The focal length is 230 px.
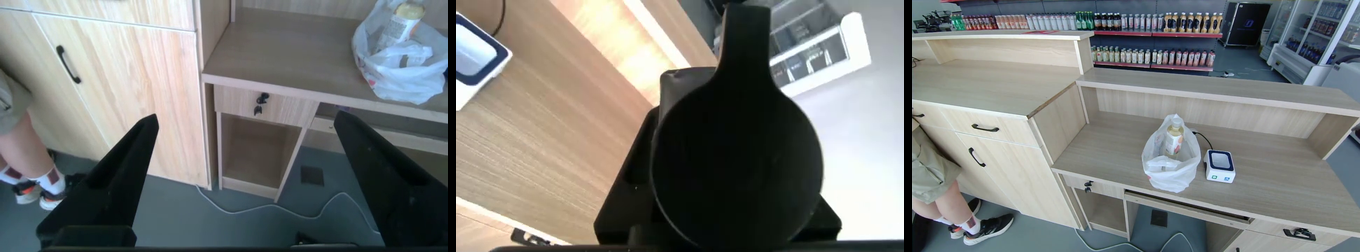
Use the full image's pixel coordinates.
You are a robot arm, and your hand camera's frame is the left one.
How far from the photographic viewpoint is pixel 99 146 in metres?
0.982

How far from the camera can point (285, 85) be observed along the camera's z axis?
56.8cm

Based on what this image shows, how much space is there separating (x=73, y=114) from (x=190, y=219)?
61.4cm

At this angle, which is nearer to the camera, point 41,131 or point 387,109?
point 387,109

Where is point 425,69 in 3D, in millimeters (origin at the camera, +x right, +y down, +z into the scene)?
(439, -130, 498)

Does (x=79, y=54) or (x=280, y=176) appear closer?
(x=79, y=54)

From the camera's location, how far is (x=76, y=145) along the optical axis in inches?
40.37

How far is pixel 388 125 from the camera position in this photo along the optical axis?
61.2cm

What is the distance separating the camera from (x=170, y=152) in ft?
2.891

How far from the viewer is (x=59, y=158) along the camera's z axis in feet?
3.800

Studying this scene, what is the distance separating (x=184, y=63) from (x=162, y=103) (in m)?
0.171

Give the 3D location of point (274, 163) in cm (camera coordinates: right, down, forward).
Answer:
(23.7, 15.0, 103.5)

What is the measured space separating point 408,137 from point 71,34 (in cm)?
90.6

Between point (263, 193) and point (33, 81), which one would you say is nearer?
point (33, 81)

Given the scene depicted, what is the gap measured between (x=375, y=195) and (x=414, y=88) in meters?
0.555

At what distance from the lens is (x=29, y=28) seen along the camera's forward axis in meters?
0.617

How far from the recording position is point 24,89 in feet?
2.614
